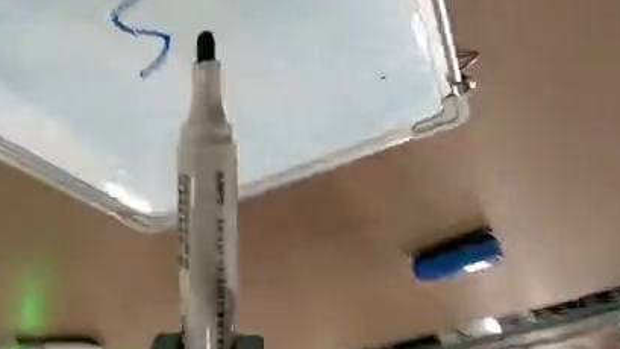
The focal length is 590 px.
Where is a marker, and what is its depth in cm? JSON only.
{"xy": [206, 150], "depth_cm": 13.3}
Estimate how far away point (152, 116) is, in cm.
39.3
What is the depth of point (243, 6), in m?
0.32
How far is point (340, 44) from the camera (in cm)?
35.9
